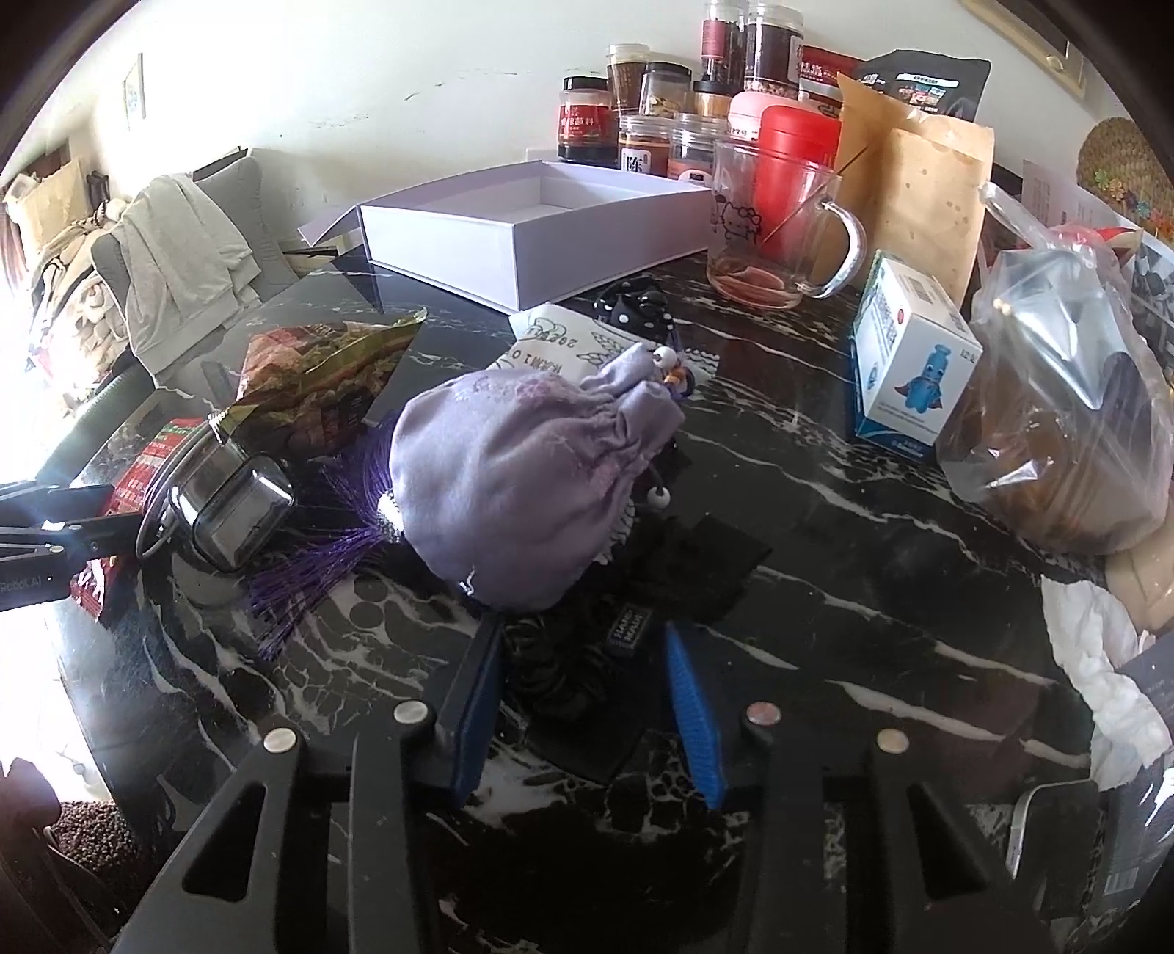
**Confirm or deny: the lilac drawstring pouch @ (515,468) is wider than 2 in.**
Yes

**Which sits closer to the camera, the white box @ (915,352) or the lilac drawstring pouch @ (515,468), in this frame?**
The lilac drawstring pouch

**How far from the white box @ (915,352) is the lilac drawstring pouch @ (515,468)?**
17.7 cm

